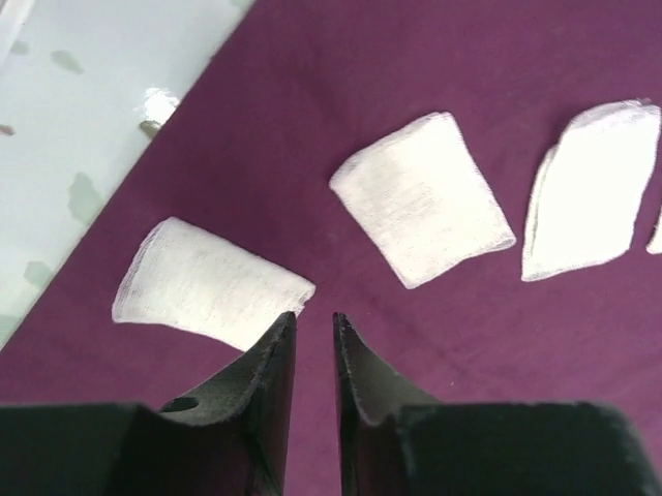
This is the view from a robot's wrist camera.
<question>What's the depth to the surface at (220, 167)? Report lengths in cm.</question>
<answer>14 centimetres or so.</answer>
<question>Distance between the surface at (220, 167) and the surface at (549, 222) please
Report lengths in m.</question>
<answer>~0.13 metres</answer>
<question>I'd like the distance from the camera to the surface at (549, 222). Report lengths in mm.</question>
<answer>168 millimetres.</answer>
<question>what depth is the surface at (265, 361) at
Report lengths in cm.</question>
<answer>The depth is 10 centimetres.</answer>
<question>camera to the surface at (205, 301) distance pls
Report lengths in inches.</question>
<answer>Close to 7 inches.</answer>
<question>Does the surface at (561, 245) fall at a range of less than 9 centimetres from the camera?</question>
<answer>no</answer>
